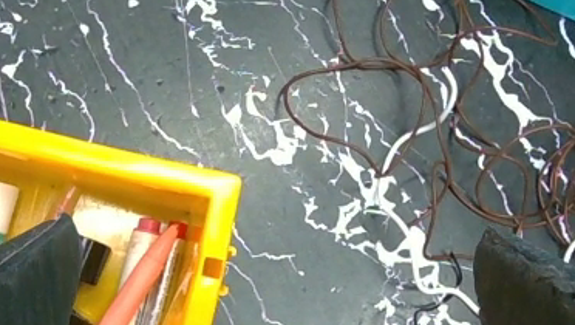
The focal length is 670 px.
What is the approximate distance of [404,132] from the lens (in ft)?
1.15

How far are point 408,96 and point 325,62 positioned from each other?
0.05 metres

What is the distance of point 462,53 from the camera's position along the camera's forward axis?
36.5 cm

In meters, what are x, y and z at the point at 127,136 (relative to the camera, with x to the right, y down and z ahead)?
(-0.076, -0.012, 0.317)

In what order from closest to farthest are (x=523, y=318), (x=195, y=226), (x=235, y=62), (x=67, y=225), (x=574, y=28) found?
(x=523, y=318), (x=67, y=225), (x=195, y=226), (x=235, y=62), (x=574, y=28)

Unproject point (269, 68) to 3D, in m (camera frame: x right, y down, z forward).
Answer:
(-0.009, -0.047, 0.338)

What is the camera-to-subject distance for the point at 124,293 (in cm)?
28.3

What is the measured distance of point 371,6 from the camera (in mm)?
356

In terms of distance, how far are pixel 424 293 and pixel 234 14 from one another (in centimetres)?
17.1

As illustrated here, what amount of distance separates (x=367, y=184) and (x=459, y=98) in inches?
2.84

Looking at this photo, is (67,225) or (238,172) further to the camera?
(238,172)

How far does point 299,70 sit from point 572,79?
0.527 ft

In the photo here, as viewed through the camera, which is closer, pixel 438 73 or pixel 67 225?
pixel 67 225

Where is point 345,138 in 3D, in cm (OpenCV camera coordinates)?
(3.0, -1.2, 34.2)

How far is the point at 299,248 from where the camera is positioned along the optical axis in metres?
0.33

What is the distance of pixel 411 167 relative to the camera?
1.142 feet

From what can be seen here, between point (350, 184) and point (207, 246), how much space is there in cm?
11.7

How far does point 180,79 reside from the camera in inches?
12.85

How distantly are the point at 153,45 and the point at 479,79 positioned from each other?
17.5 centimetres

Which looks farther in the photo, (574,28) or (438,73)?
(574,28)

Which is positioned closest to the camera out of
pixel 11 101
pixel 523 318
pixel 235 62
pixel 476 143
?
pixel 523 318

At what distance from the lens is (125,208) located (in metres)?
0.30

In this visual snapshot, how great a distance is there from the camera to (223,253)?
242 mm
